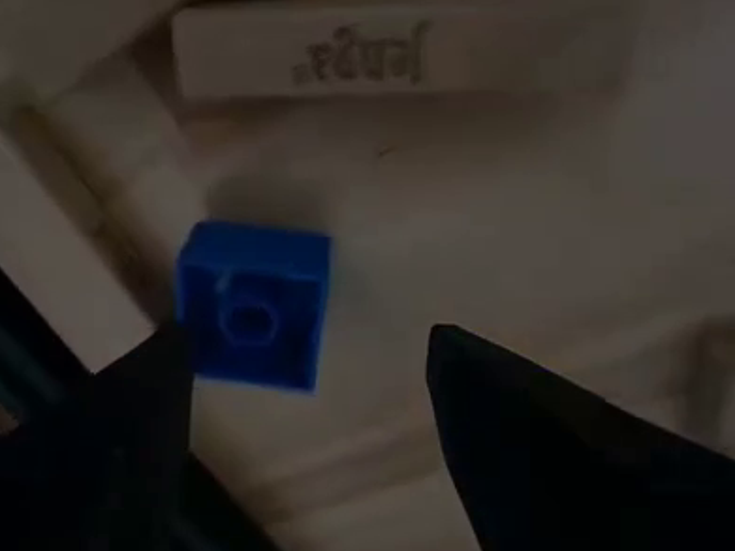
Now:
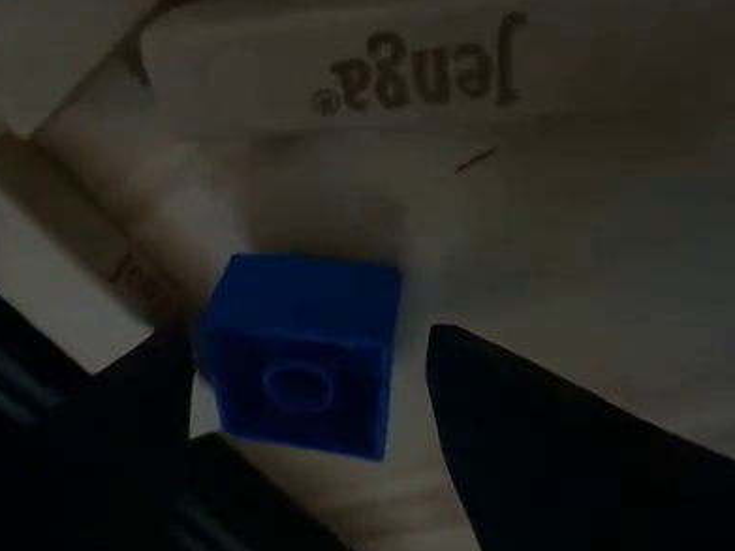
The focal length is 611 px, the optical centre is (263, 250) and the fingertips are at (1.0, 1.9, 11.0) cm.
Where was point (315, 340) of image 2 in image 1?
[272, 275]
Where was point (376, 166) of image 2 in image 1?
[317, 149]
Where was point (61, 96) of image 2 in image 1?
[80, 72]
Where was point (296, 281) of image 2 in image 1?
[251, 238]
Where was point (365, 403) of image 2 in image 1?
[302, 336]
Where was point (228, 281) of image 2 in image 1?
[195, 239]
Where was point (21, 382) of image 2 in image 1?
out of view
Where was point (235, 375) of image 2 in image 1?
[199, 314]
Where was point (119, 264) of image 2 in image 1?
[100, 225]
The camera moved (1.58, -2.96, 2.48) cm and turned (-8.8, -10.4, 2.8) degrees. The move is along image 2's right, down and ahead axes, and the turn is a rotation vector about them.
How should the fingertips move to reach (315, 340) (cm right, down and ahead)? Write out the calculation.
Match in image 1: (272, 275)
Lens distortion: small
Corrected for the turn = (272, 275) rotated by (8.8, 10.4, -2.8) degrees = (384, 177)
Disparity in y = 177 − 340 = -163 px
Pixels from centre = 177 − 250 = -73 px
Depth = (focal length × move down − pixels from centre × move ahead) / disparity = (611 × (-2.96) − (-73) × 2.48) / (-163) = (-1808.56 − (-181.04)) / (-163) = -1627.52 / (-163) = 10.0 cm
Right of the camera = (x − centre x) × depth / focal length = (315 − 263) × 10.0 / 611 = 0.9 cm
Down from the camera = (y − centre y) × depth / focal length = (340 − 250) × 10.0 / 611 = 1.5 cm
From the fingertips = (right, down, depth) − fingertips = (0.9, 1.5, 10.0) − (1.0, 1.9, 11.0) = (-0.1, -0.4, -1.0) cm
Between the fingers? yes
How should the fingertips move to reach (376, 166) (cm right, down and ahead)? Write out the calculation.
Match in image 1: (317, 149)
Lens distortion: small
Corrected for the turn = (317, 149) rotated by (8.8, 10.4, -2.8) degrees = (429, 38)
Disparity in y = 38 − 166 = -128 px
Pixels from centre = 38 − 250 = -212 px
Depth = (focal length × move down − pixels from centre × move ahead) / disparity = (611 × (-2.96) − (-212) × 2.48) / (-128) = (-1808.56 − (-525.76)) / (-128) = -1282.8 / (-128) = 10.0 cm
Right of the camera = (x − centre x) × depth / focal length = (376 − 263) × 10.0 / 611 = 1.8 cm
Down from the camera = (y − centre y) × depth / focal length = (166 − 250) × 10.0 / 611 = -1.4 cm
From the fingertips = (right, down, depth) − fingertips = (1.8, -1.4, 10.0) − (1.0, 1.9, 11.0) = (0.8, -3.3, -1.0) cm
Between the fingers? no
